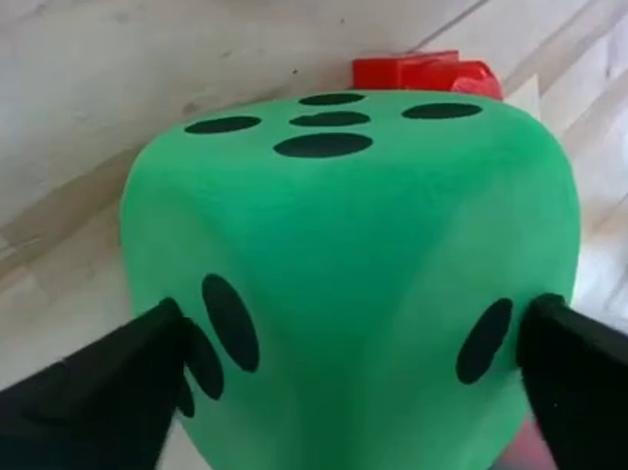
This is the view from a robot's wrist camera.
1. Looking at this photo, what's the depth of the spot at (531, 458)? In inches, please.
10.3 inches.
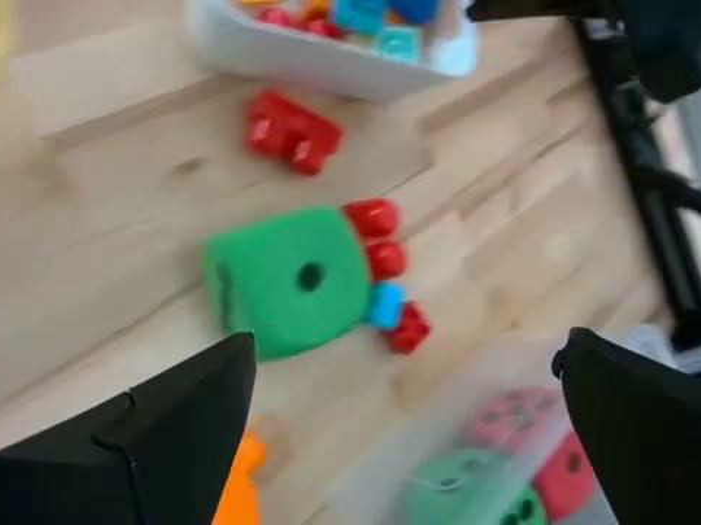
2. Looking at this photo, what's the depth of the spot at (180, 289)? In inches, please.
12.2 inches.
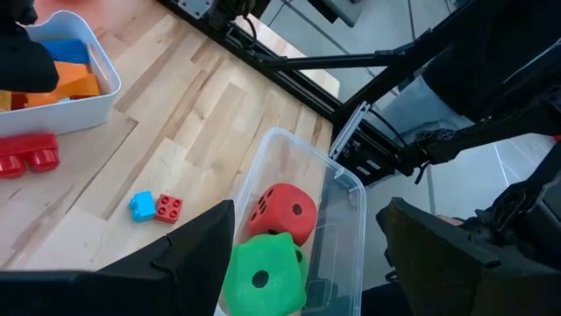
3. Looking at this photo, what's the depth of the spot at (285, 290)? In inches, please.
11.4 inches.
